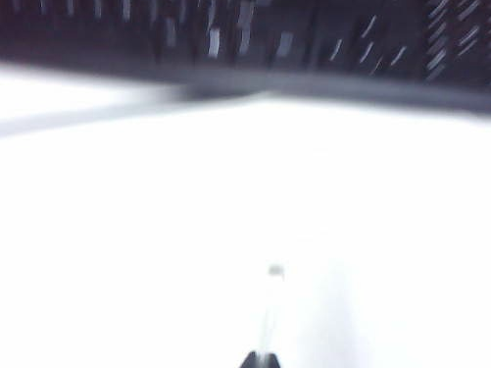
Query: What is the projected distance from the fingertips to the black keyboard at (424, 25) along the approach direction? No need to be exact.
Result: approximately 0.23 metres
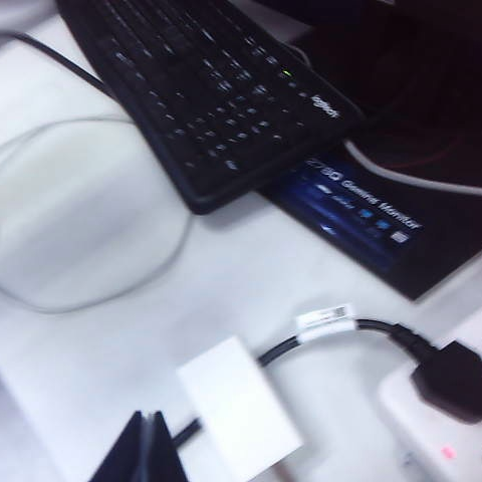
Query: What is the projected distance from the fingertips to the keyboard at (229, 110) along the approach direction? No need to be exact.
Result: approximately 0.32 metres
